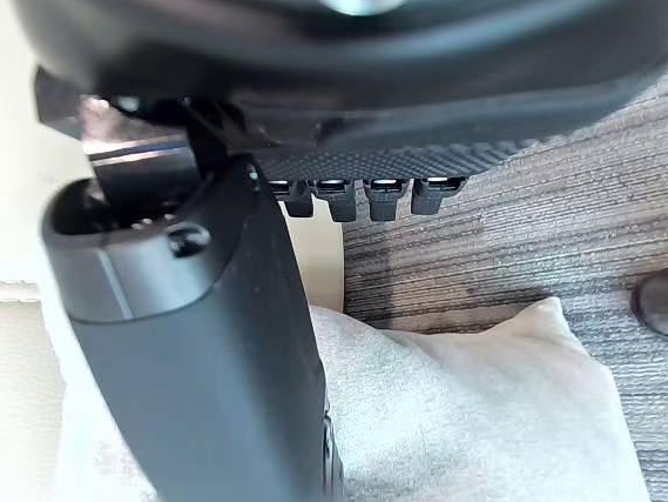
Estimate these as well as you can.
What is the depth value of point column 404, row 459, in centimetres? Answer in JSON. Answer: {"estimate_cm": 13.2}
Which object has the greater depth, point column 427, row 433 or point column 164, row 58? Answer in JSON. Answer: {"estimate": "point column 427, row 433"}
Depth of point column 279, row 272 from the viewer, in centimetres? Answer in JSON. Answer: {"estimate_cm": 6.7}
